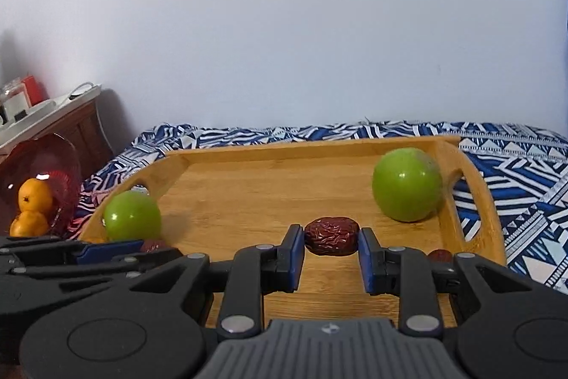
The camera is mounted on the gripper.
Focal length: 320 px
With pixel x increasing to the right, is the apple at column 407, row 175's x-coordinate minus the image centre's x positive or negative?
positive
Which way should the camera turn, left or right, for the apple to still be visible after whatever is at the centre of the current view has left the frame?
right
